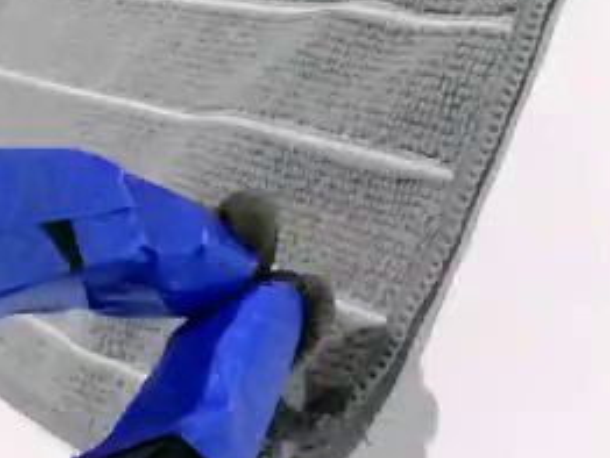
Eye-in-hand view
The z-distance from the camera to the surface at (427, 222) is 15 cm.
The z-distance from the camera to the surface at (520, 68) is 15 cm.
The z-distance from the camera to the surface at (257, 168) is 18 cm.
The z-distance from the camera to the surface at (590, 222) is 14 cm.
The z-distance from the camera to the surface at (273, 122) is 18 cm.
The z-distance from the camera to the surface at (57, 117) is 23 cm.
